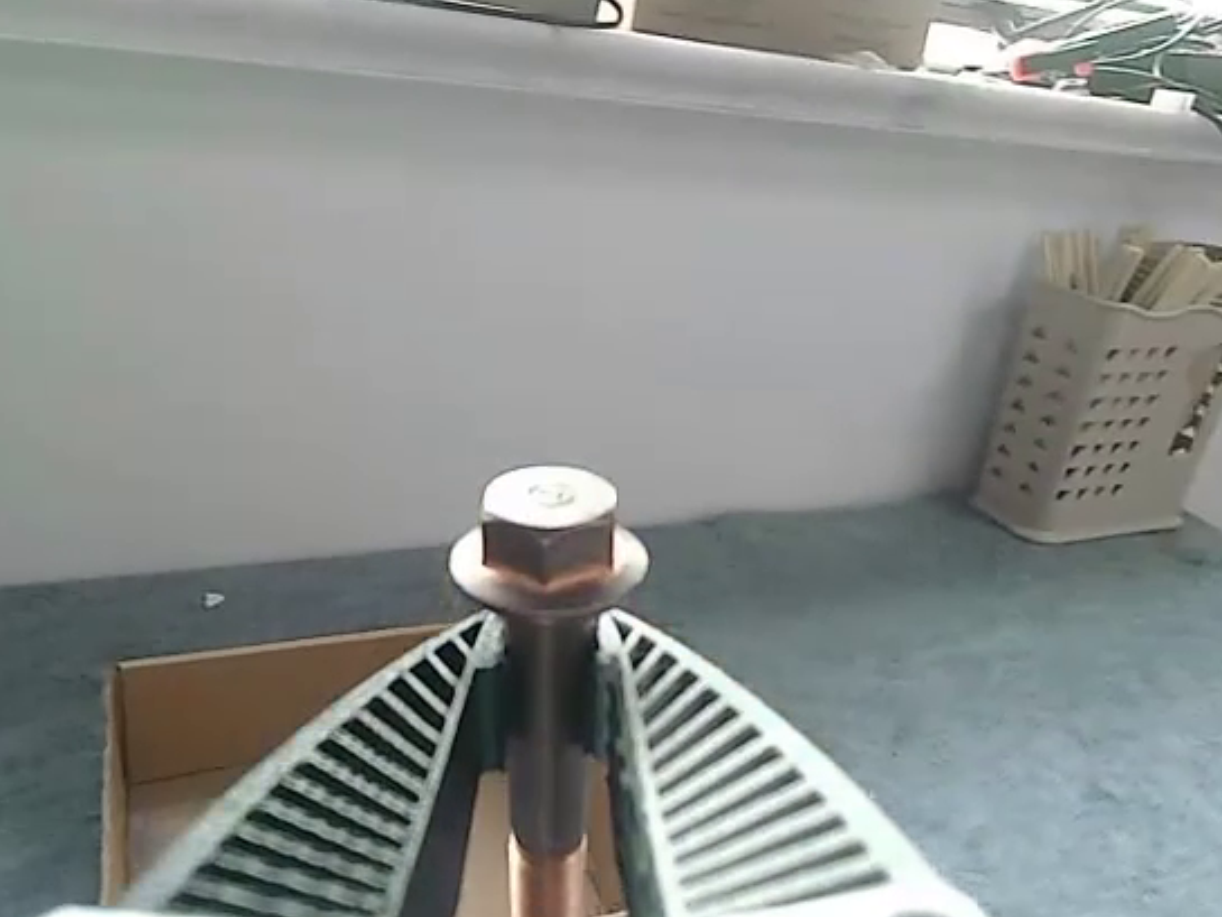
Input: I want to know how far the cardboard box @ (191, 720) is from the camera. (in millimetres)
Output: ~362 millimetres
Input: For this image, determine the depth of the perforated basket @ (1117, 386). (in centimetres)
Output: ~60.1 centimetres
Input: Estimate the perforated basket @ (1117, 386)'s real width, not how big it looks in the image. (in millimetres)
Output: ~137 millimetres
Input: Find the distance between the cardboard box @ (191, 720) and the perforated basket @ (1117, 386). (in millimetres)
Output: ~533 millimetres
